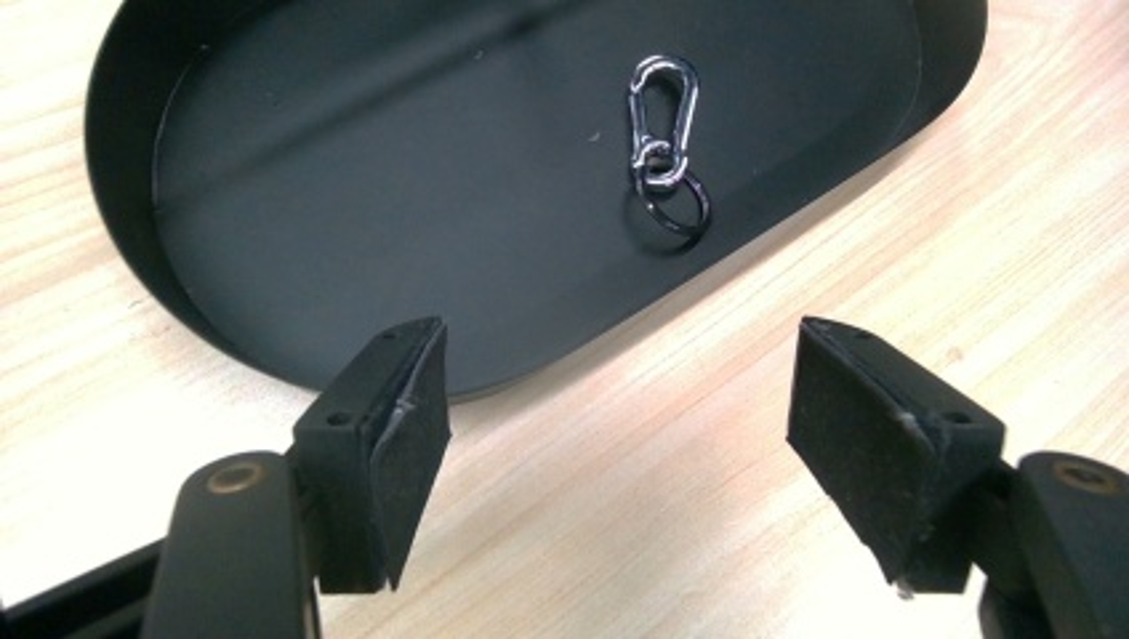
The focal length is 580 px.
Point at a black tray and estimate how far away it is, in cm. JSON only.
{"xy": [358, 153], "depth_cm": 17.8}
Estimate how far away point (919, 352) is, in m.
0.202
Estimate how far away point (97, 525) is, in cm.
14.5
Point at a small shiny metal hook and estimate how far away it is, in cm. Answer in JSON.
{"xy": [656, 153], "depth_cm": 19.6}
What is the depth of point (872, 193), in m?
0.213
